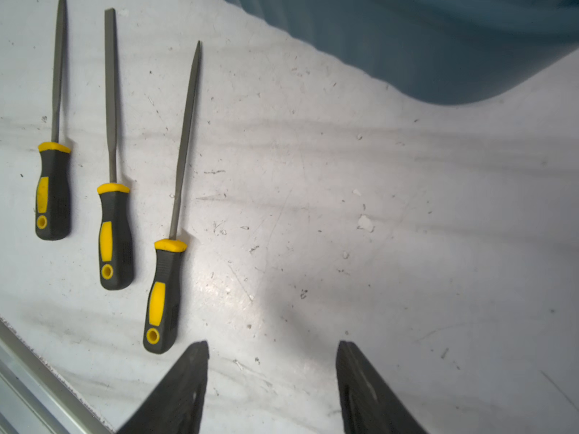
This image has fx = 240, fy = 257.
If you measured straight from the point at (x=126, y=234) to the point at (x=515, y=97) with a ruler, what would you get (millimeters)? 219
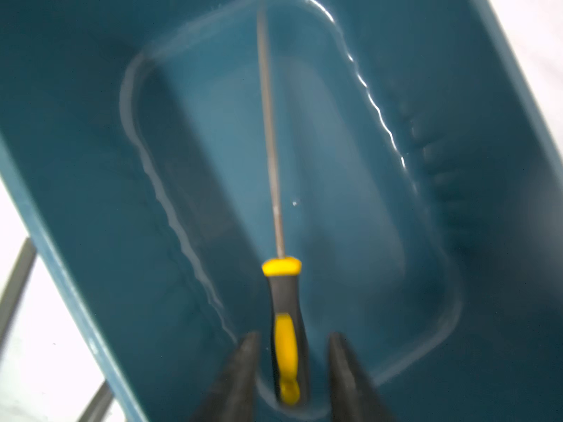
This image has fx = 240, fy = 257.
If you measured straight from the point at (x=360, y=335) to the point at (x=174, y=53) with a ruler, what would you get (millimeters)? 187
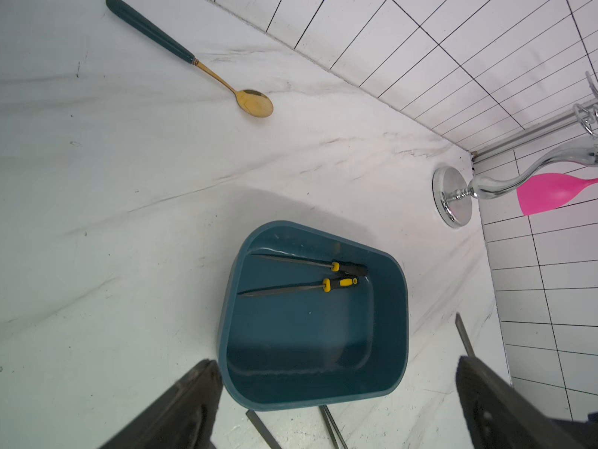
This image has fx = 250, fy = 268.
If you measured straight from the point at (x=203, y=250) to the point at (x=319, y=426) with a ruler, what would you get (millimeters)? 248
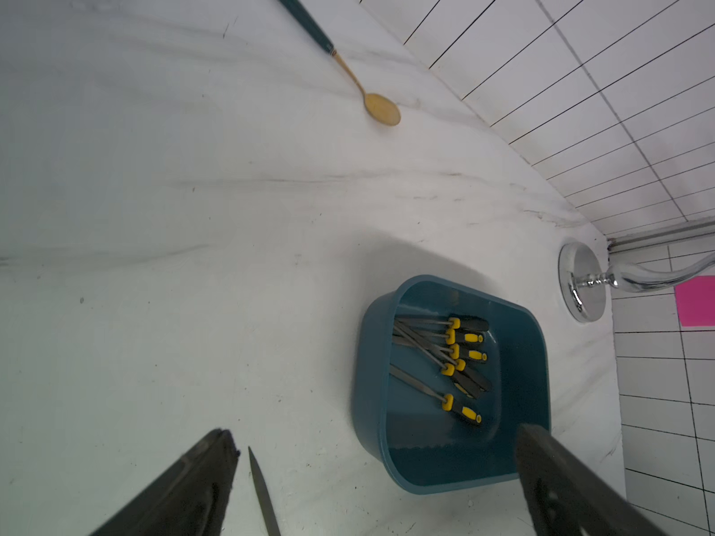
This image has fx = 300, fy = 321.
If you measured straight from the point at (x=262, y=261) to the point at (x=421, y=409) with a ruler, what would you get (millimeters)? 224
